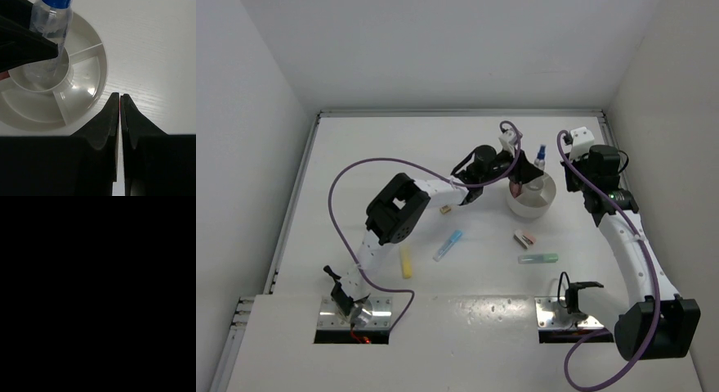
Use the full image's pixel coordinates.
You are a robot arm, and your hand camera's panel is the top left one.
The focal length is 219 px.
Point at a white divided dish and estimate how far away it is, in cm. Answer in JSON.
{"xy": [84, 79], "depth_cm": 33.1}
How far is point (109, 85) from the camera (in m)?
0.35
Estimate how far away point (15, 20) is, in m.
0.19
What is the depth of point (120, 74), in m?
0.36
